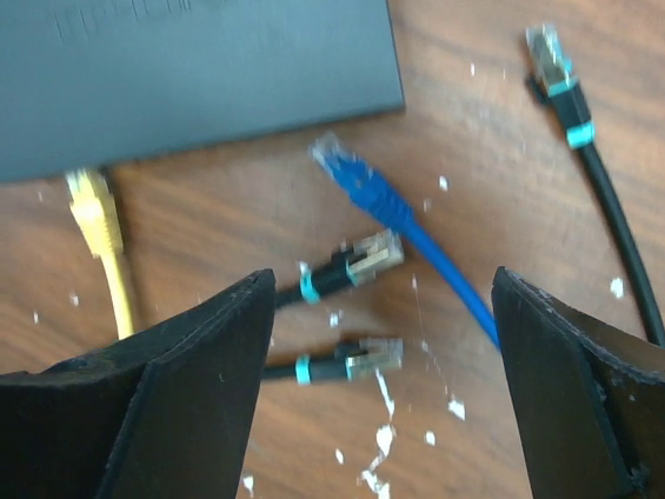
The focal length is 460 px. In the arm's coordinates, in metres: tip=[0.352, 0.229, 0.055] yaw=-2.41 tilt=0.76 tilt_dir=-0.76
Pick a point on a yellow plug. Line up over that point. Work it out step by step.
Yellow plug: at (92, 205)
Spot straight below the gripper: (388, 260)
Gap right in the picture ≈ -0.115 m
Gap up in the picture ≈ 0.021 m
Picture right, in the arm's axes = (cos(yaw), sin(yaw)) = (cos(-2.41), sin(-2.41)) = (-0.744, -0.668)
Picture up, in the arm's axes = (-sin(yaw), cos(yaw)) = (0.668, -0.744)
Move = gap right × picture right + gap up × picture up = -0.115 × (-0.744, -0.668) + 0.021 × (0.668, -0.744) = (0.100, 0.061) m
New position = tip + move = (0.352, 0.229) + (0.100, 0.061) = (0.452, 0.290) m
Length of the move = √(0.100² + 0.061²) = 0.117 m
Already lined up (within 0.02 m)? 0.117 ≥ 0.02, so no
